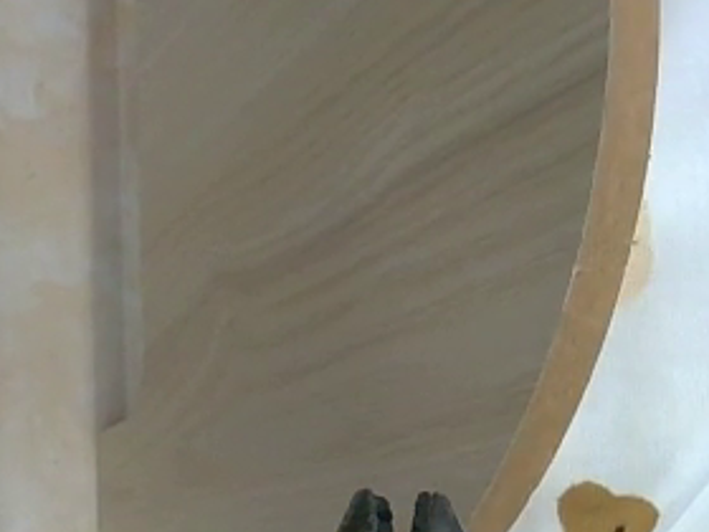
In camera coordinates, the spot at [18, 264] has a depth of 14 in.
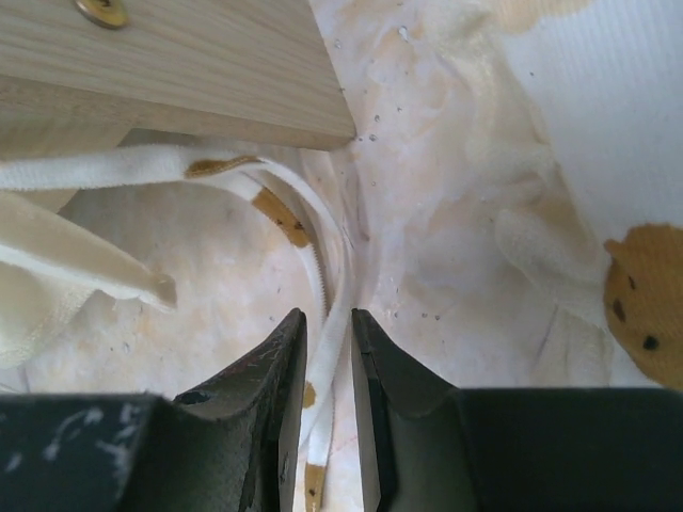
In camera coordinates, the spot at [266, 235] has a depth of 8 in.
